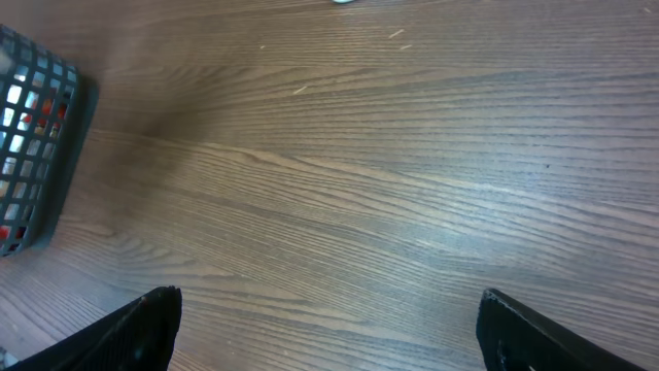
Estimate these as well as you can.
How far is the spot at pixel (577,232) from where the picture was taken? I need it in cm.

Roughly 29 centimeters from the viewpoint.

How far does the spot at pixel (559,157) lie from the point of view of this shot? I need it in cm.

I'd estimate 31 centimeters.

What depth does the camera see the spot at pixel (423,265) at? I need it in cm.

About 34 centimeters from the camera.

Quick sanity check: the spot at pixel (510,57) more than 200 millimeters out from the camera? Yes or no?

yes

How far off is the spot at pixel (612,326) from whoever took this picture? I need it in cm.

Roughly 27 centimeters from the viewpoint.

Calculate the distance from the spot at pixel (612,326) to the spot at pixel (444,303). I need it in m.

It comes to 0.13 meters.

